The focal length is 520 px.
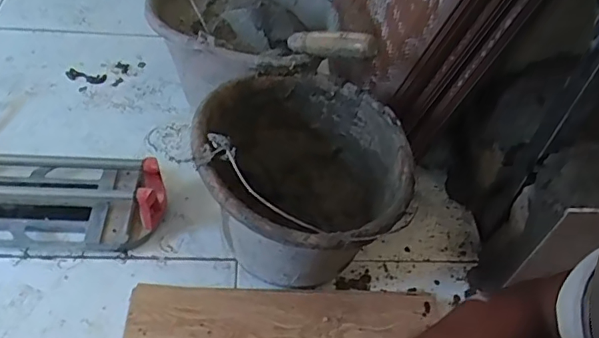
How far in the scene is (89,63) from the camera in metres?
0.97

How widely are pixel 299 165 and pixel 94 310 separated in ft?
1.11

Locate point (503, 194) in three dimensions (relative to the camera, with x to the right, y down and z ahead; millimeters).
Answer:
(307, 39, 784)

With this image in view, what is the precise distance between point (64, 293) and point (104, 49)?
50.1cm

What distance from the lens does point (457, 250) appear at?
0.79 meters

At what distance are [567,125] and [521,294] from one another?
0.28 meters

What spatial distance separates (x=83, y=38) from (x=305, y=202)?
0.59 m

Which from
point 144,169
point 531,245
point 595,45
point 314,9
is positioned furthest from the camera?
point 314,9

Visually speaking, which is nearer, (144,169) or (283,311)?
(283,311)

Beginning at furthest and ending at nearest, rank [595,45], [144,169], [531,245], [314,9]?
[314,9]
[144,169]
[531,245]
[595,45]

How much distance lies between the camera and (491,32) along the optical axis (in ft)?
2.22

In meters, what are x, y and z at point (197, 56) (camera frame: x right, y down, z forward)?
(-0.143, -0.158, 0.736)

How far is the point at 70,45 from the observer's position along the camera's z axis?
1.01 meters

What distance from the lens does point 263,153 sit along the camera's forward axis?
762 mm

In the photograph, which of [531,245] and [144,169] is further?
[144,169]

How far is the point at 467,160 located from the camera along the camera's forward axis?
0.91 meters

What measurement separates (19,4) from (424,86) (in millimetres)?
846

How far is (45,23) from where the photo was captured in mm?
1056

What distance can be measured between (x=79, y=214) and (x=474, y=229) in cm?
59.4

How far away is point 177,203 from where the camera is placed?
78.8 centimetres

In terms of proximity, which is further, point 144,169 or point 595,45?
point 144,169

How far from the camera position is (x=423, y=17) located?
73.7 centimetres

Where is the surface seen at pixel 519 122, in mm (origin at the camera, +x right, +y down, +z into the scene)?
(302, -64, 718)
